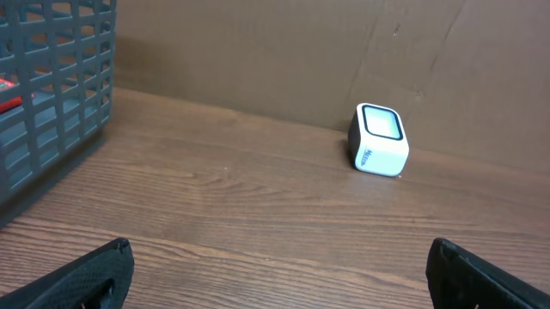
Q1. Work out whether point (182, 38) or point (219, 184) is the more distant one.
A1. point (182, 38)

Q2. What depth would a depth sensor at the camera report for point (24, 114)? Measure in m. Digits only.
A2. 0.233

Q3. Estimate the camera's range to point (469, 85). Measure in m. Digits only.
A3. 0.578

Q4. What's the as-the-crow-flies distance from point (469, 85) to point (115, 69)? Measure in m. Digits only.
A4. 0.740

Q5. Quick one: depth of point (196, 18)? Measure in m. Digits only.
A5. 0.527

Q6. At what distance from the camera does point (436, 255) appear? Measure in m. Digits only.
A6. 0.080

Q7. How far is point (115, 69) from me, looking through this camera? Measure in m. Digits only.
A7. 0.577

